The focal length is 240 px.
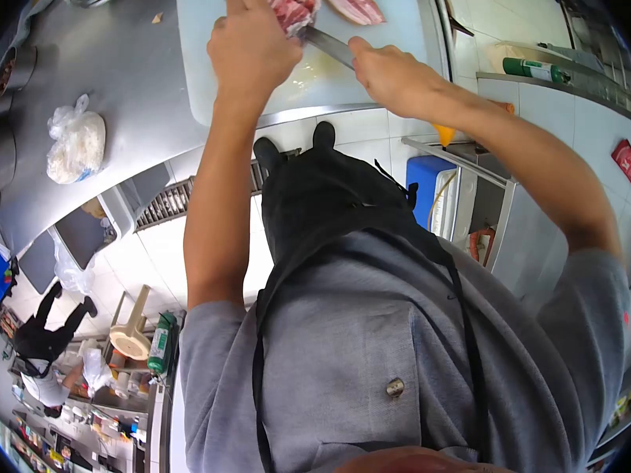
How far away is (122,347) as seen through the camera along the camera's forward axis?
3.671 feet

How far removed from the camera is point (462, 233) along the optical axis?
125.6cm

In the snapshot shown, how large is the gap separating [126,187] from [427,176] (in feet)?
4.705

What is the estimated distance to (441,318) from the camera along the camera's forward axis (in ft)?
0.490

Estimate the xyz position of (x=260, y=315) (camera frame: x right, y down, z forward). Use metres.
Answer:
(-0.055, 0.079, 0.229)

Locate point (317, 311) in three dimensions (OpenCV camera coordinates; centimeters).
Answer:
(0.2, 6.5, 20.2)

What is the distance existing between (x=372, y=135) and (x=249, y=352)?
1.282 metres

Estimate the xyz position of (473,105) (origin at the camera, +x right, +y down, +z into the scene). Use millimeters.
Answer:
(141, -118, 158)

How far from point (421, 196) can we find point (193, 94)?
4.165 feet

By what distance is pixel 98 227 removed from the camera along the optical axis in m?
0.612

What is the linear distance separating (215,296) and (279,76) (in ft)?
0.775

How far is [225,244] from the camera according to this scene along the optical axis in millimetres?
235

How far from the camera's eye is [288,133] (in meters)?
1.134

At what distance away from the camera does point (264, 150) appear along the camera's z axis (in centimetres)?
115.2

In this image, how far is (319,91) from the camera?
319 mm

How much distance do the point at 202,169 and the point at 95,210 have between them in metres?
0.784

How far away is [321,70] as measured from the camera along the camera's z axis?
1.012 ft
